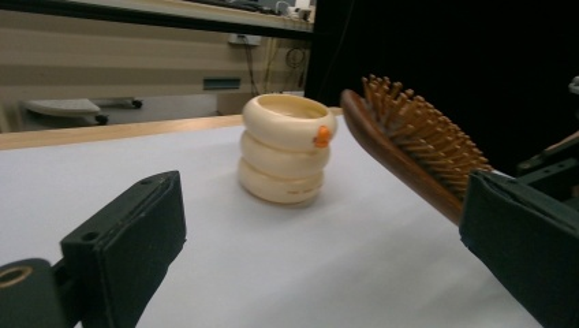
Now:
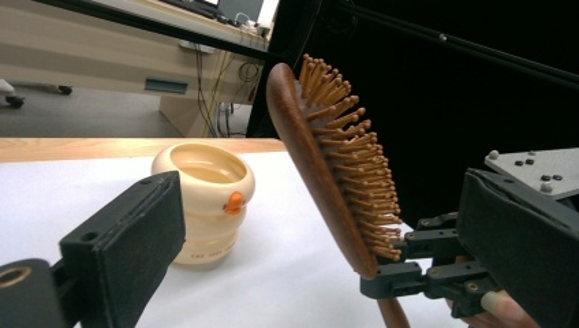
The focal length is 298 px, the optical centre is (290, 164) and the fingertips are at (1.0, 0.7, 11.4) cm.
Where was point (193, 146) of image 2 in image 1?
[275, 98]
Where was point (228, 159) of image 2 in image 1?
[307, 105]
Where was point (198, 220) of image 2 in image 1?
[289, 156]
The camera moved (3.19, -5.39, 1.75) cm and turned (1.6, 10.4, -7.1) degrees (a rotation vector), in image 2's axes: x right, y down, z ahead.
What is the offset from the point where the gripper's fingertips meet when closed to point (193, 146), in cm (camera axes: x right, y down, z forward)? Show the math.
In image 1: (275, 98)
Lens distortion: small
Without the rotation = (275, 98) rotated by (-1.6, -10.4, 7.1) degrees = (228, 100)
Parallax in y = 100 − 146 = -46 px
Pixels from centre = 100 − 164 = -64 px
Depth = (focal length × move down − pixels from centre × move ahead) ÷ parallax = (298 × (-5.39) − (-64) × 1.75) ÷ (-46) = (-1606.22 − (-112)) ÷ (-46) = -1494.22 ÷ (-46) = 32.5 cm
Right of the camera = (x − centre x) × depth ÷ focal length = (193 − 290) × 32.5 ÷ 298 = -10.6 cm
Down from the camera = (y − centre y) × depth ÷ focal length = (146 − 164) × 32.5 ÷ 298 = -2.0 cm
Offset = (right, down, depth) − fingertips = (-10.6, -2.0, 32.5) − (1.0, 0.7, 11.4) = (-11.6, -2.7, 21.1) cm
Between the fingers? no
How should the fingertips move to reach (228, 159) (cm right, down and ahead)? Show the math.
In image 1: (307, 105)
Lens distortion: small
Without the rotation = (307, 105) rotated by (-1.6, -10.4, 7.1) degrees = (260, 113)
Parallax in y = 113 − 159 = -46 px
Pixels from centre = 113 − 164 = -51 px
Depth = (focal length × move down − pixels from centre × move ahead) ÷ parallax = (298 × (-5.39) − (-51) × 1.75) ÷ (-46) = (-1606.22 − (-89.25)) ÷ (-46) = -1516.97 ÷ (-46) = 33.0 cm
Right of the camera = (x − centre x) × depth ÷ focal length = (228 − 290) × 33.0 ÷ 298 = -6.9 cm
Down from the camera = (y − centre y) × depth ÷ focal length = (159 − 164) × 33.0 ÷ 298 = -0.6 cm
Offset = (right, down, depth) − fingertips = (-6.9, -0.6, 33.0) − (1.0, 0.7, 11.4) = (-7.9, -1.3, 21.6) cm
Between the fingers? no
